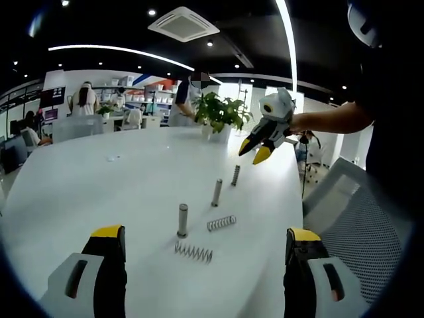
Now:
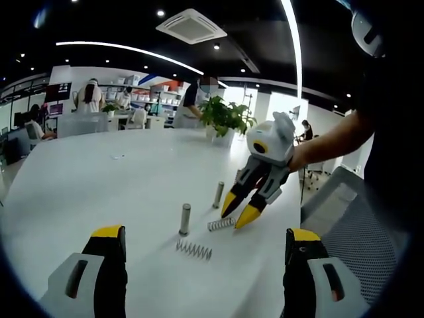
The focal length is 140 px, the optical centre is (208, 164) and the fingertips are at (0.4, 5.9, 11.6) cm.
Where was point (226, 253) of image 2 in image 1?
[227, 253]
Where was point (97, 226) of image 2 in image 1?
[95, 227]
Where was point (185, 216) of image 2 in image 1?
[183, 217]
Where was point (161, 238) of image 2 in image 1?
[159, 240]
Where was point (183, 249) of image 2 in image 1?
[182, 252]
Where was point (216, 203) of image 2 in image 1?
[215, 201]
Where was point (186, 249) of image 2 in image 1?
[185, 251]
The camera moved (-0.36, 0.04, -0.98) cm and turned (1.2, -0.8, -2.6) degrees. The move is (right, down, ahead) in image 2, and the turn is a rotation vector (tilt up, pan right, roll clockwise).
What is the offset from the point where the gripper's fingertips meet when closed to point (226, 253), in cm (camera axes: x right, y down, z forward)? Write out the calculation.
Same point in image 1: (227, 253)
Lens distortion: too large to triangulate
Depth ≈ 17.8 cm
Right of the camera ≈ 2.7 cm
Down from the camera ≈ 13.3 cm
Offset = (right, down, depth) − fingertips = (2.7, 13.3, 17.8) − (0.4, 5.9, 11.6) = (2.3, 7.4, 6.2) cm
Is that point where the fingertips would close? no
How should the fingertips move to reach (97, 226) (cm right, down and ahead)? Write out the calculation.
Same point in image 1: (95, 227)
Lens distortion: too large to triangulate
Depth ≈ 15.9 cm
Right of the camera ≈ -18.3 cm
Down from the camera ≈ 10.2 cm
Offset = (right, down, depth) − fingertips = (-18.3, 10.2, 15.9) − (0.4, 5.9, 11.6) = (-18.7, 4.3, 4.3) cm
Is that point where the fingertips would close? no
